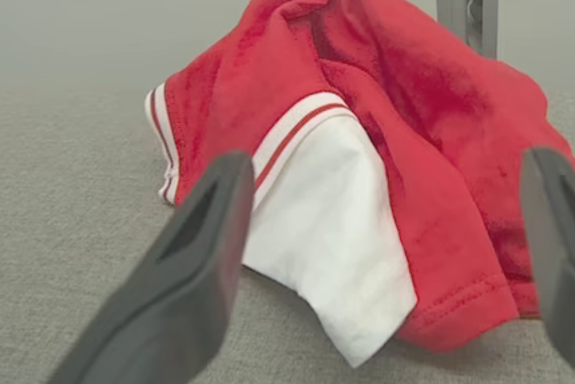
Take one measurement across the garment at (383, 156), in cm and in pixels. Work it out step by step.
True size ≈ 13.3 cm
Edges: (276, 279), (475, 53)
Size in pixels = √((475 − 276)² + (279 − 53)²) = 301 px
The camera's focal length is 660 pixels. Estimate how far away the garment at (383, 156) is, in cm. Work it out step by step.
Depth = focal length × true size ÷ size in pixels = 660 × 13.3 ÷ 301 = 29.2 cm
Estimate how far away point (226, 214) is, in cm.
9.0
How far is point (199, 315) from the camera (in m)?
0.080
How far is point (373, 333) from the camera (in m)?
0.222
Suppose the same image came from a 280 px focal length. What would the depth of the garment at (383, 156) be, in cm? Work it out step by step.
Depth = focal length × true size ÷ size in pixels = 280 × 13.3 ÷ 301 = 12.4 cm
